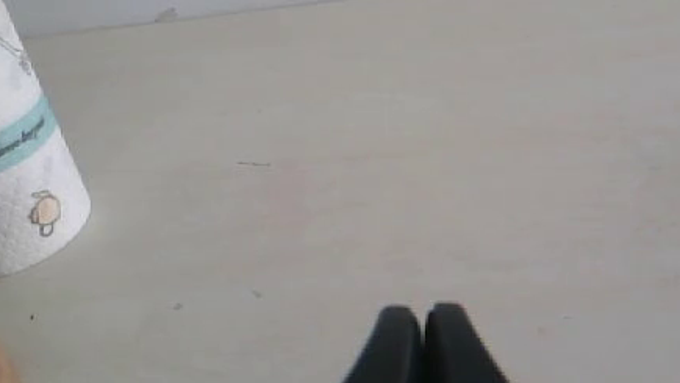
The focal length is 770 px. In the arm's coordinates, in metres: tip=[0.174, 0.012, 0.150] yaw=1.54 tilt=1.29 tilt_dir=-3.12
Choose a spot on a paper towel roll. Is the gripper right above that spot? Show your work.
Paper towel roll: pixel (8, 194)
Going straight down, the gripper lands: below the image
Error right in the image ~ -0.234 m
Error up in the image ~ 0.231 m
Image right, in the arm's axes = (cos(yaw), sin(yaw)) = (cos(1.54), sin(1.54)) = (0.031, 1.000)
Image up, in the arm's axes = (-sin(yaw), cos(yaw)) = (-1.000, 0.031)
Move = error right * image right + error up * image up = -0.234 * (0.031, 1.000) + 0.231 * (-1.000, 0.031) = (-0.238, -0.227) m
New position = tip + move = (0.174, 0.012) + (-0.238, -0.227) = (-0.064, -0.215) m
Length of the move = sqrt((-0.238)**2 + (-0.227)**2) = 0.329 m
Lined up (within 0.02 m)? 0.329 >= 0.02, so no
